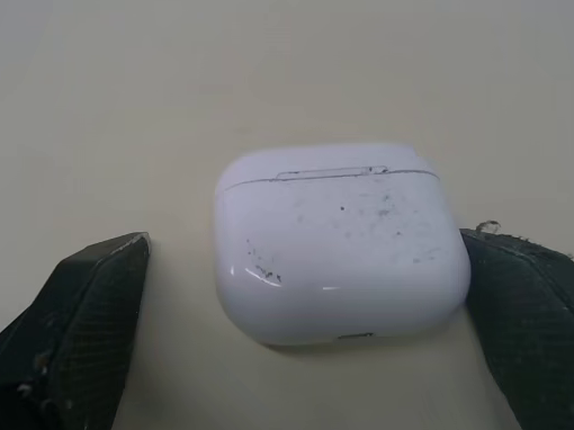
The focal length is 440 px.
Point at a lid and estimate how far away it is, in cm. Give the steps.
Pixel: (332, 160)
Opposite edges: (223, 173), (417, 155)
Apparent size = √((417 - 223)² + (173 - 155)²) = 195 px
True size ≈ 4.2 cm
Distance from the camera = focal length · true size / apparent size = 440 · 4.2 / 195 = 9.5 cm
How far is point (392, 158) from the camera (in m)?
0.094
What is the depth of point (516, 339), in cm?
7.3
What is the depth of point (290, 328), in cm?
7.9
